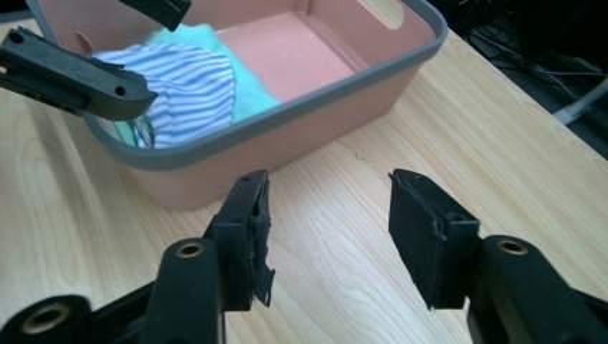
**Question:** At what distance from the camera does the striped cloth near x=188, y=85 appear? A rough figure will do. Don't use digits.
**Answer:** Twenty-six centimetres.

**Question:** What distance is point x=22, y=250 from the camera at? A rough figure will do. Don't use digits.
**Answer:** Twenty centimetres.

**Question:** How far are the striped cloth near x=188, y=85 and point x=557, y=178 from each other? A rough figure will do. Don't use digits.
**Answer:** Thirty-six centimetres.

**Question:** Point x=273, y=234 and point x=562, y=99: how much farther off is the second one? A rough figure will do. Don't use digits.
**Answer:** One hundred twenty-four centimetres.

